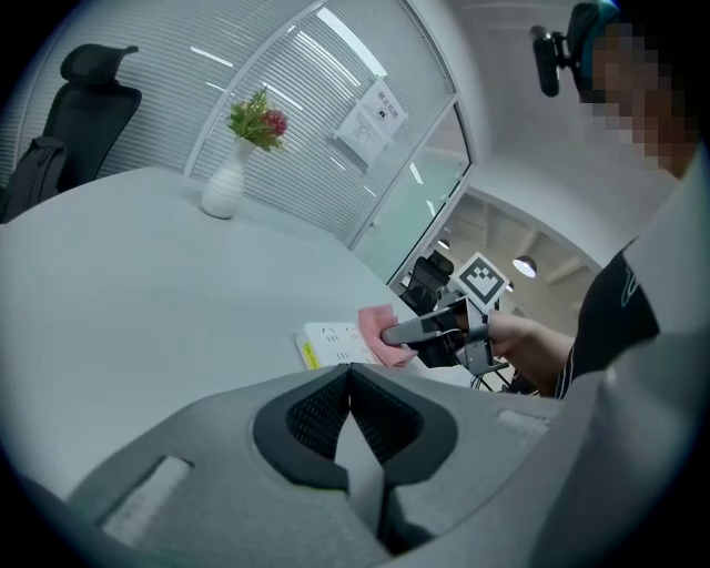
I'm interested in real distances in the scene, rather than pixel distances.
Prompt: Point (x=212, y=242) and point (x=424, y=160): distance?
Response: 240cm.

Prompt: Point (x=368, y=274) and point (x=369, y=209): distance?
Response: 69cm.

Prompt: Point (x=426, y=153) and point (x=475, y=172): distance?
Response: 68cm.

